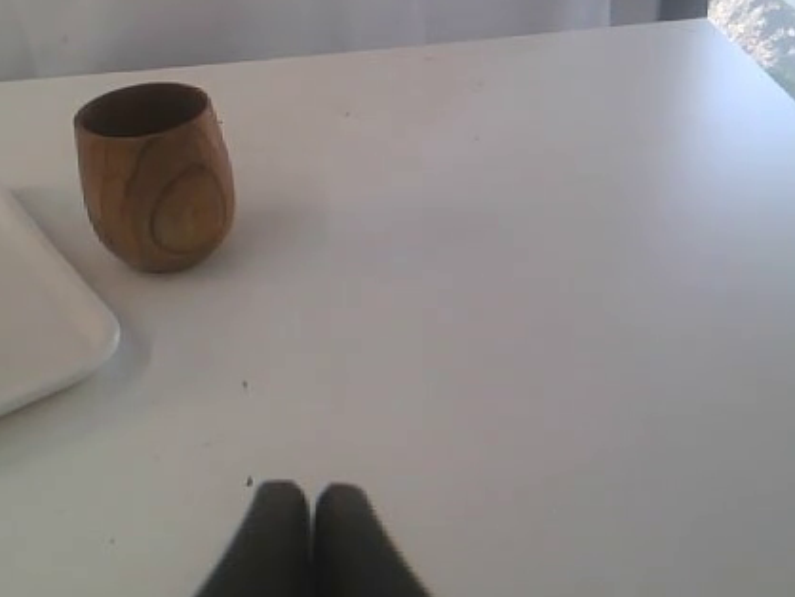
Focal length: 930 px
Query: narrower than 0.03 meters, the wooden cup at pixel (151, 145)?
Result: no
Query: What depth does the camera see the wooden cup at pixel (151, 145) at?
Result: Around 0.461 meters.
